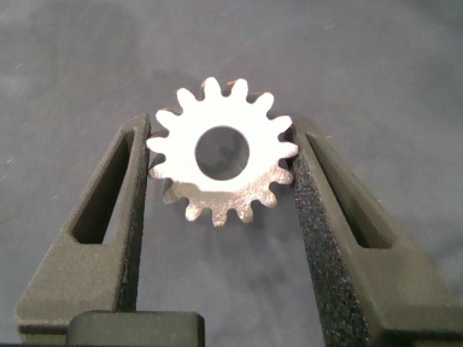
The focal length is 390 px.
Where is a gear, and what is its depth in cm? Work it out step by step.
Pixel: (221, 195)
Endpoints: (164, 156), (296, 144)
Apparent span = √((296 - 164)² + (156 - 144)²) = 133 px
True span ≈ 3.7 cm
Distance from the camera = focal length × true span / apparent span = 390 × 3.7 / 133 = 10.8 cm
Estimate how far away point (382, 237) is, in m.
0.081
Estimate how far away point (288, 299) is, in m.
0.171
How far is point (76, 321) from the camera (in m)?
0.062
